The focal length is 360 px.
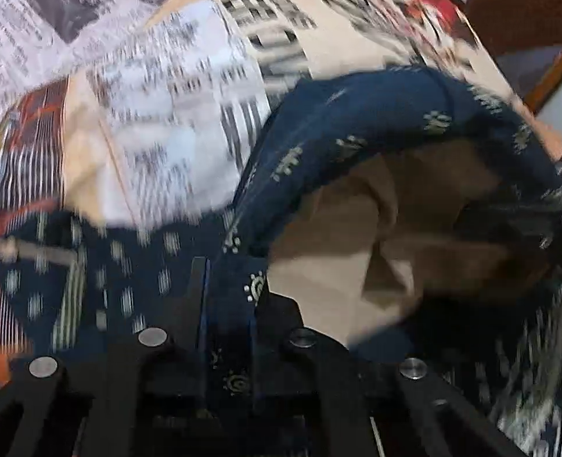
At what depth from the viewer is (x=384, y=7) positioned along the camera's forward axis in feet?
1.243

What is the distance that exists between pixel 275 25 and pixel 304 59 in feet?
0.151

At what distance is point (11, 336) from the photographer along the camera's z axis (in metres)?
0.170

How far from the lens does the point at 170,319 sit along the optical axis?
0.084 metres

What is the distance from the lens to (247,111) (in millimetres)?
267

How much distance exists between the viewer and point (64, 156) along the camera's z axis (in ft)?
0.773

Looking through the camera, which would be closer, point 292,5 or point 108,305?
point 108,305

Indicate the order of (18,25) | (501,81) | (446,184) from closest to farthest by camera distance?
(446,184)
(18,25)
(501,81)

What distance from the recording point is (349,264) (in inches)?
6.14

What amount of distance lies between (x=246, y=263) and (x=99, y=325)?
0.491ft

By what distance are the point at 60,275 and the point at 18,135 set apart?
0.420ft

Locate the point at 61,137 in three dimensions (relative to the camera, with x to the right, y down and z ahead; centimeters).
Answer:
(-17.1, -6.8, 23.5)

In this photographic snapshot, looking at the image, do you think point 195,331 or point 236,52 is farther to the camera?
point 236,52

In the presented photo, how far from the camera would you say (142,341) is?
7.4 cm

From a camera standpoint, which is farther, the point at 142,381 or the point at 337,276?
the point at 337,276

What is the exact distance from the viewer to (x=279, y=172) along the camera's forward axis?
0.105 metres

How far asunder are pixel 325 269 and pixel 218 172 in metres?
0.145

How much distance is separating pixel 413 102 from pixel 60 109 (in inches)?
10.17

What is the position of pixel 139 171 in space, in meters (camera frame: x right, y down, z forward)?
(-0.109, -0.043, 0.257)

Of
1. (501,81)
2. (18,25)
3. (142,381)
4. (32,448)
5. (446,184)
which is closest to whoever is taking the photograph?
(32,448)

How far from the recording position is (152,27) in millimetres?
302

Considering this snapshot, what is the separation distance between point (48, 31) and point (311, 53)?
11.44 inches

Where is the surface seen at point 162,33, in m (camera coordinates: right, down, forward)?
(-0.107, -0.180, 0.284)
